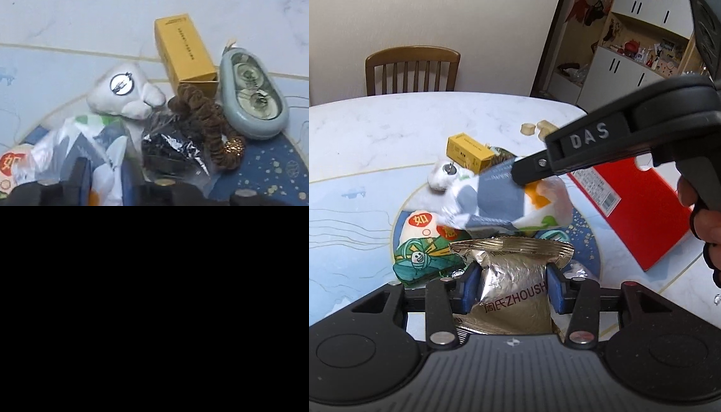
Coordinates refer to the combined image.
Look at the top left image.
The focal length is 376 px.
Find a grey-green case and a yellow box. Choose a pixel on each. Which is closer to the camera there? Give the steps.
Grey-green case: at (254, 100), depth ≈ 26.5 cm
Yellow box: at (184, 52), depth ≈ 29.2 cm
Depths: 26.5 < 29.2
Closer to the camera: grey-green case
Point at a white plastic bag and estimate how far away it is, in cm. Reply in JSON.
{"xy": [80, 143], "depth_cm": 15.1}
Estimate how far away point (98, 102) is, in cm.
29.2
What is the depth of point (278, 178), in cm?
24.5
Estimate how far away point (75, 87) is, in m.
0.331
